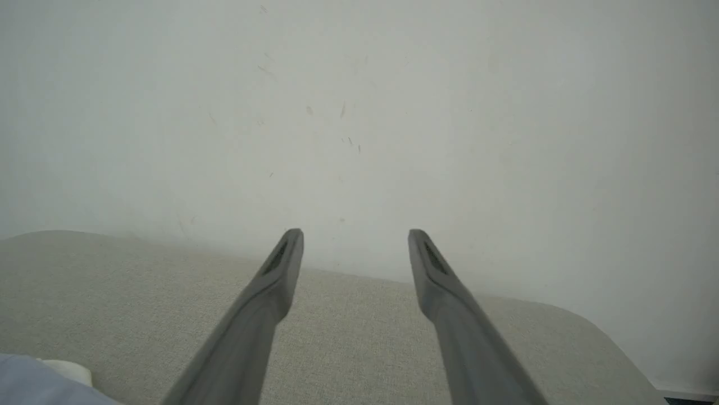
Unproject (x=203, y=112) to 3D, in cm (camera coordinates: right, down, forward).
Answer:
(-30.7, -17.6, 54.5)

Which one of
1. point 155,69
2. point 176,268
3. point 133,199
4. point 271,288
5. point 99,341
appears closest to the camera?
point 271,288

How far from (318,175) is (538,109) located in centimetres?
39.1

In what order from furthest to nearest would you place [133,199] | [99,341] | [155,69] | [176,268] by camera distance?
1. [133,199]
2. [155,69]
3. [176,268]
4. [99,341]

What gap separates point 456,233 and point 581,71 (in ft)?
1.052

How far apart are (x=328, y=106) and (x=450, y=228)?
32.2 cm

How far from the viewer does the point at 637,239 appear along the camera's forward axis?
1.549 feet

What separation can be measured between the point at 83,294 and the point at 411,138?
53.6 centimetres

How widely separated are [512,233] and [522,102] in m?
0.233

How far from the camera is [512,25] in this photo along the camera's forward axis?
0.399 meters

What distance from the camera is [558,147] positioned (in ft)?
1.459

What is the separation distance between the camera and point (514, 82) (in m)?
0.424

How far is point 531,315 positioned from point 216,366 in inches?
17.86

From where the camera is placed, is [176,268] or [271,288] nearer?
[271,288]

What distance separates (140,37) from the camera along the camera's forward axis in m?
0.517

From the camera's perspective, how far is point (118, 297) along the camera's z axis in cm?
35.6

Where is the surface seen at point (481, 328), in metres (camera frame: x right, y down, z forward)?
(0.030, 0.031, 0.066)

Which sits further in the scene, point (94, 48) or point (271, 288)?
point (94, 48)

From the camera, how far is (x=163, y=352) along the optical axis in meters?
0.281

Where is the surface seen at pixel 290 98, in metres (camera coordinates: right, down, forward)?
(-0.123, -0.186, 0.502)

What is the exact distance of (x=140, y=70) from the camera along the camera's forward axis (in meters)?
0.540

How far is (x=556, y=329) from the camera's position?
366mm
